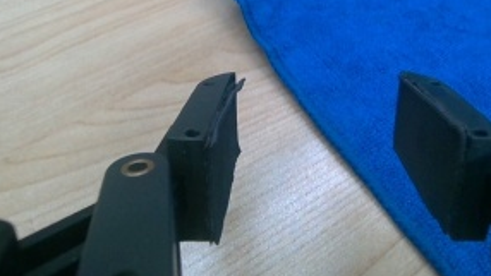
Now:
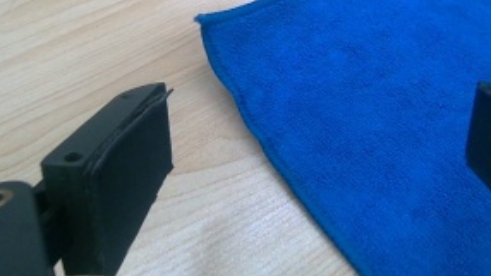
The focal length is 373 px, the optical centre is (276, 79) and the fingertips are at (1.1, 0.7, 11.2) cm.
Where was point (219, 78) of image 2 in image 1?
out of view
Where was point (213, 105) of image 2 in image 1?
[219, 20]
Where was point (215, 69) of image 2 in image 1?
out of view
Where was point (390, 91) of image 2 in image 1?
[407, 14]
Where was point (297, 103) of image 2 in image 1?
[307, 21]
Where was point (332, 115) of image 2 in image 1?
[343, 34]
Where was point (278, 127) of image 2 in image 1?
[286, 41]
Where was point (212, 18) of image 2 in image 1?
out of view
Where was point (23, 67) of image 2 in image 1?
out of view
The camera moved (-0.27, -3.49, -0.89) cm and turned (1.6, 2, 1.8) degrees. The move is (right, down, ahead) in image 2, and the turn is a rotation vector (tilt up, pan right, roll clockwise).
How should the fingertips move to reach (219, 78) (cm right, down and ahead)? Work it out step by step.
Match in image 1: out of view, so can't triangulate
Depth ≈ 18.1 cm
Right of the camera = (x - centre x) · depth / focal length = (219 - 276) · 18.1 / 373 = -2.8 cm
Down from the camera = (y - centre y) · depth / focal length = (78 - 79) · 18.1 / 373 = 0.0 cm
Offset = (right, down, depth) - fingertips = (-2.8, 0.0, 18.1) - (1.1, 0.7, 11.2) = (-3.9, -0.7, 6.9) cm
Would the fingertips close on that exact spot? no
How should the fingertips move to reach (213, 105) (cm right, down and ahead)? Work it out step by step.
Match in image 1: (219, 20)
Lens distortion: small
Without the rotation = (219, 20) rotated by (-1.6, -2, -1.8) degrees = (204, 32)
Parallax in y = 32 - 105 = -73 px
Pixels from centre = 32 - 79 = -47 px
Depth = (focal length · move down - pixels from centre · move ahead) / parallax = (373 · (-3.49) - (-47) · (-0.89)) / (-73) = (-1301.77 - 41.83) / (-73) = -1343.6 / (-73) = 18.4 cm
Right of the camera = (x - centre x) · depth / focal length = (213 - 276) · 18.4 / 373 = -3.1 cm
Down from the camera = (y - centre y) · depth / focal length = (105 - 79) · 18.4 / 373 = 1.3 cm
Offset = (right, down, depth) - fingertips = (-3.1, 1.3, 18.4) - (1.1, 0.7, 11.2) = (-4.2, 0.6, 7.2) cm
Would the fingertips close on that exact spot? no
